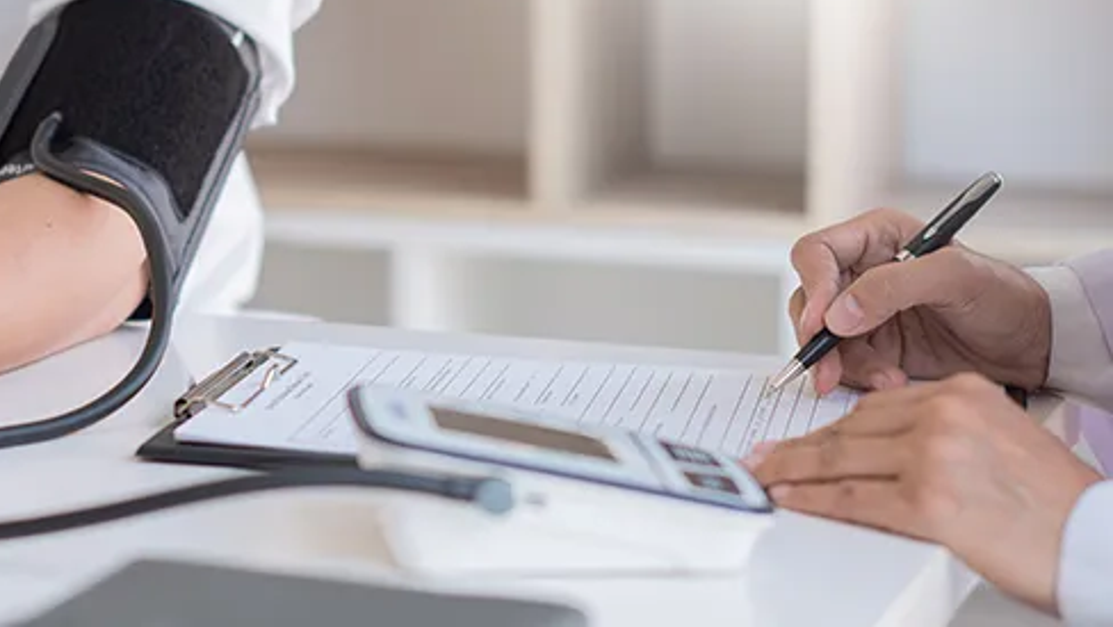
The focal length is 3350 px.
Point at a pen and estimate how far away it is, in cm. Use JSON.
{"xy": [904, 254], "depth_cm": 139.3}
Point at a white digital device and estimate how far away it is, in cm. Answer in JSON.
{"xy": [557, 491], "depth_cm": 110.1}
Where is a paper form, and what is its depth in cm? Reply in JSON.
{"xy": [514, 388], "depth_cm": 133.3}
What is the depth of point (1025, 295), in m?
1.382
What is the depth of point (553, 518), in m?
1.102
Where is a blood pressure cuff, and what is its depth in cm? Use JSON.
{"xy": [124, 108], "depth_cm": 145.2}
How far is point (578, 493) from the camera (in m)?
1.101
